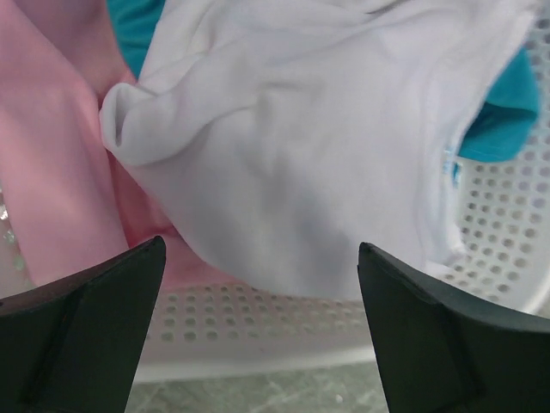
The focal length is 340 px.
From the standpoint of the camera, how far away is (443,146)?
185 mm

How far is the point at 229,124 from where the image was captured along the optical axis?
14.8 cm

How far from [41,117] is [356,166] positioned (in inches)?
5.50

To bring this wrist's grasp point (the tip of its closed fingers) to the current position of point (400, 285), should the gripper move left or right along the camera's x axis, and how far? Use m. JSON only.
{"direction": "right", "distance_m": 0.043}

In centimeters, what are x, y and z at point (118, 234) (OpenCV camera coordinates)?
(-7.7, 1.3, 16.6)

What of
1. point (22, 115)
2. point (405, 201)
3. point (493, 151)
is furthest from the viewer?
point (493, 151)

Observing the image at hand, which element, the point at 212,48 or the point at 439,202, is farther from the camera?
the point at 439,202

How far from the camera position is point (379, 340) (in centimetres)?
11.9

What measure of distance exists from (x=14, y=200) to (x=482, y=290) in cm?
29.9

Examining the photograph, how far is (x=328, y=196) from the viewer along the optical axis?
0.16 meters

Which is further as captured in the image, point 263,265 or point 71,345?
point 263,265

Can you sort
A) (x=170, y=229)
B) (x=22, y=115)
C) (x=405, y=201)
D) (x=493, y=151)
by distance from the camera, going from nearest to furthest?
(x=22, y=115)
(x=405, y=201)
(x=170, y=229)
(x=493, y=151)

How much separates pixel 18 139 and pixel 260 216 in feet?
0.35

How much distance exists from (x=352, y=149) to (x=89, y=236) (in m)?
0.13

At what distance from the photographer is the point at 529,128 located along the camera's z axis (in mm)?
222

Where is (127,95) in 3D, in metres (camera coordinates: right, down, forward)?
(-0.069, -0.053, 0.157)

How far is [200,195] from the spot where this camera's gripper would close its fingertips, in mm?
40

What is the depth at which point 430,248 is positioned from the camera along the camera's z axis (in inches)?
8.60

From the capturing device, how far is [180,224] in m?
0.17

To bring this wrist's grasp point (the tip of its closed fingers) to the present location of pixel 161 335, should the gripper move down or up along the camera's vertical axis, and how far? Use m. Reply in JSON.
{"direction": "down", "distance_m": 0.048}

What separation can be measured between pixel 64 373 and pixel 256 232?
0.325ft

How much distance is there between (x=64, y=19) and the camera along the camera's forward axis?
0.16m

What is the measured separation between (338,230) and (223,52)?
9.7 centimetres

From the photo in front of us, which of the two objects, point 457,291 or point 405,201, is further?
point 405,201

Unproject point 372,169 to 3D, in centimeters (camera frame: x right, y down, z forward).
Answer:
(4.7, -1.9, 16.1)

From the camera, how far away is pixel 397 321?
0.334 ft

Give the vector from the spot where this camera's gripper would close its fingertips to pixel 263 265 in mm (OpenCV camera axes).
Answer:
(1, 11, 22)
